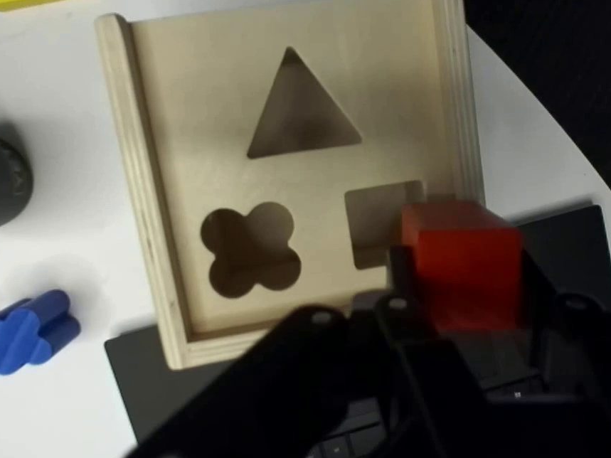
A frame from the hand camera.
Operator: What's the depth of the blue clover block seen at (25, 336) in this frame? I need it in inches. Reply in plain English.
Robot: Around 12.6 inches.
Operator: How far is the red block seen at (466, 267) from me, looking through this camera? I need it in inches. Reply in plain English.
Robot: The red block seen at (466, 267) sits about 5.5 inches away.
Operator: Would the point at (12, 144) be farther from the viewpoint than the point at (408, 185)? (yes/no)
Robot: Yes.
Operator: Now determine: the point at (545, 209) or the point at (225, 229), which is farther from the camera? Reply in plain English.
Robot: That would be the point at (545, 209).
